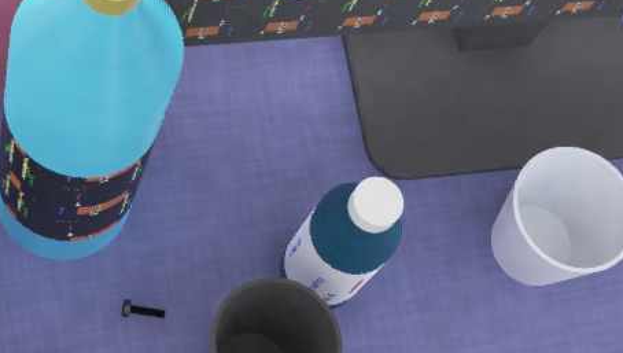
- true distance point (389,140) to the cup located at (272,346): 17.0 cm.
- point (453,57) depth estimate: 103.0 cm.
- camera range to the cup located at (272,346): 93.0 cm.
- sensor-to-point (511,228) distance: 93.8 cm.
